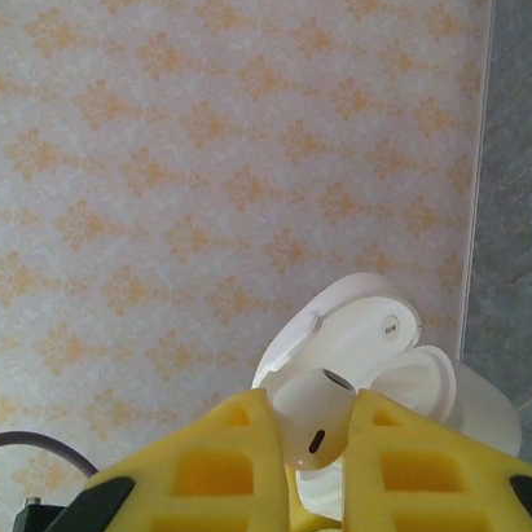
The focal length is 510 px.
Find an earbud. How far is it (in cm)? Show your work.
Location: (312, 405)
Edges: (307, 370), (327, 463)
Size in the image = sqrt((327 - 307)**2 + (463 - 370)**2) = 95 px
Real size ~ 1.6 cm
Depth = focal length * real size / size in the image = 510 * 1.6 / 95 = 8.6 cm
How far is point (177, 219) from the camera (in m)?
0.617
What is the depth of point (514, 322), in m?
0.538
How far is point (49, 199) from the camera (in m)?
0.577
